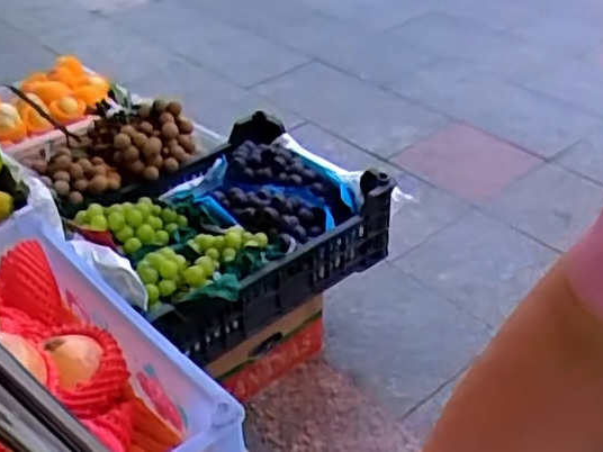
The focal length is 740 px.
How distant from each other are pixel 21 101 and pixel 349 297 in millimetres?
777

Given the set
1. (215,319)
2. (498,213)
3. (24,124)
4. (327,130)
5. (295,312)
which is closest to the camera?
(215,319)

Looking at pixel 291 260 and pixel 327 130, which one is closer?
pixel 291 260

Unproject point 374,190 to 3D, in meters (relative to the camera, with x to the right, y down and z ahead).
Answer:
(0.116, -0.057, 1.183)

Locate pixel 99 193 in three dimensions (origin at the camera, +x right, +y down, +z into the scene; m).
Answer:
(-0.341, -0.054, 1.247)

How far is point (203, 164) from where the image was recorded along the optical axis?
1360mm

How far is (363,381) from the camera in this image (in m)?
1.31

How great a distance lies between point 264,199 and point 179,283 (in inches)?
10.19

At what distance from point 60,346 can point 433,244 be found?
1036 millimetres

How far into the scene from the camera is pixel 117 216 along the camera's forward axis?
115.3cm

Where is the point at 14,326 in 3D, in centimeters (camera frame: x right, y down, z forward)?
(-29.6, 10.4, 75.9)

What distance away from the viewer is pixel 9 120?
1524mm

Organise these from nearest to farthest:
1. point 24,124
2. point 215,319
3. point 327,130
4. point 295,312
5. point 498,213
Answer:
point 215,319
point 295,312
point 24,124
point 498,213
point 327,130

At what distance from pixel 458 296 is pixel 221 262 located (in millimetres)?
627

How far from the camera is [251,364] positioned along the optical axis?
123.5cm

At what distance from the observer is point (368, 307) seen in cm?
145.3

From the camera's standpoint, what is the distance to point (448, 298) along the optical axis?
152.0 cm

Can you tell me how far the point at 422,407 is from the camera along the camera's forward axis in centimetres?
128.7

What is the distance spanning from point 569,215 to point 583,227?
4.5 centimetres

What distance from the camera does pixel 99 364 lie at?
694 mm

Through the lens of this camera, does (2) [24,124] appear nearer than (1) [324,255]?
No

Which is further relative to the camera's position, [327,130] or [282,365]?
[327,130]
